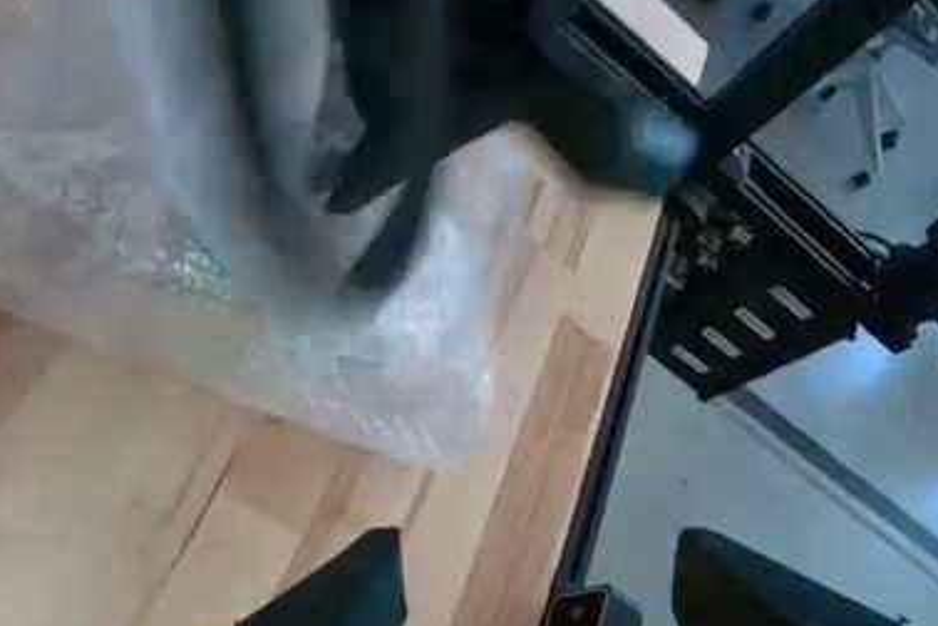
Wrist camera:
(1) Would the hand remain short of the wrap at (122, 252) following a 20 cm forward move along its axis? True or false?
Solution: true
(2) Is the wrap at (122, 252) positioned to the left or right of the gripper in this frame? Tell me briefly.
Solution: The lateral correction needed for the wrap at (122, 252) is to the left.
